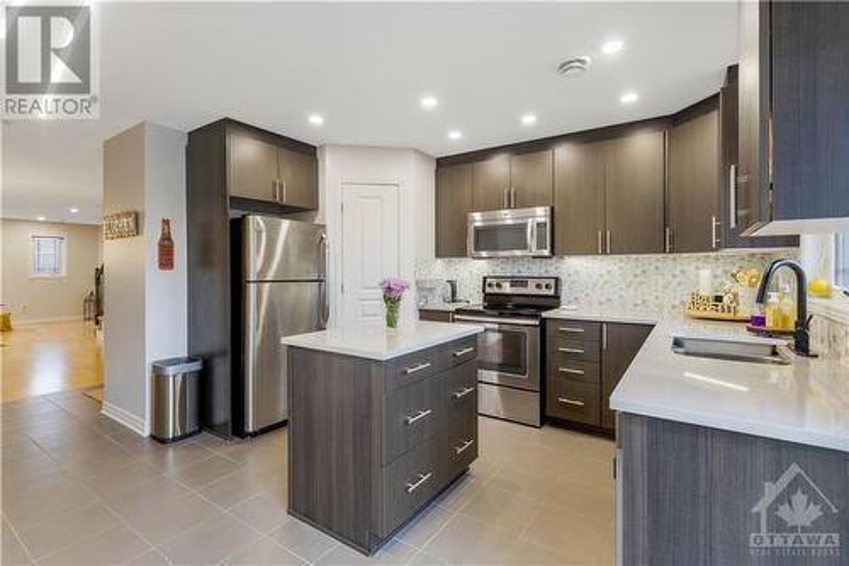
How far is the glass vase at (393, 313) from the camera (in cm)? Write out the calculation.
Edges: (392, 299), (392, 328)
Physical size ≈ 16.7 cm
Size in the image = 328 - 299 = 29 px
Focal length ≈ 400 px
Distance = focal length · physical size / size in the image = 400 · 16.7 / 29 = 230.3 cm
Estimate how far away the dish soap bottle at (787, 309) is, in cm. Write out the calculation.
Edges: (787, 288), (789, 331)
Physical size ≈ 23.0 cm
Size in the image = √((789 - 787)² + (331 - 288)²) = 43 px
Distance = focal length · physical size / size in the image = 400 · 23.0 / 43 = 214.0 cm
